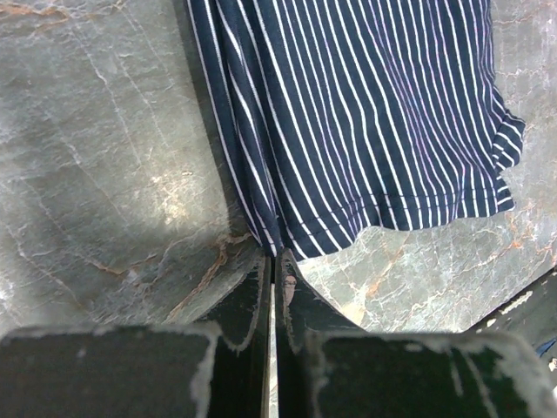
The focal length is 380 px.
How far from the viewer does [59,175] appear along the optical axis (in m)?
0.110

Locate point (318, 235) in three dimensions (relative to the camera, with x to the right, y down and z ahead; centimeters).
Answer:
(1.7, 1.1, 16.1)

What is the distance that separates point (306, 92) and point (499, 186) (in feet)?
0.500

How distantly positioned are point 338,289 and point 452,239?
0.302 feet

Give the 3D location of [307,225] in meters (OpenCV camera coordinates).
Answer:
(0.012, 0.007, 0.158)

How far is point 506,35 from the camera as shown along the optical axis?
0.233 meters

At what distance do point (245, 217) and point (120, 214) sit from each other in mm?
46

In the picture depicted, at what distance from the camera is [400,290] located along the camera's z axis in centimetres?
20.5

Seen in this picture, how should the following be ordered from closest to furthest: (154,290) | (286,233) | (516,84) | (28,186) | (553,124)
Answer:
(28,186) → (154,290) → (286,233) → (516,84) → (553,124)

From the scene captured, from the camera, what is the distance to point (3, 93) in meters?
0.101

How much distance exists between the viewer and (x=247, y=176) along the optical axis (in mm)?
142

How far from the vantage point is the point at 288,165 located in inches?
5.91

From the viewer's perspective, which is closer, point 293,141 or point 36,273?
point 36,273

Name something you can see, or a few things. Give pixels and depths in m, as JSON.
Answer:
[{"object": "striped cloth", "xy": [356, 113], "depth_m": 0.167}]

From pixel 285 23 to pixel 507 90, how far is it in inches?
6.97

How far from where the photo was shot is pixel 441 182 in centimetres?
20.1

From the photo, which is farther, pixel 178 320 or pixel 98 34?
pixel 178 320

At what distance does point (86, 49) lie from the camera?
11.0 centimetres
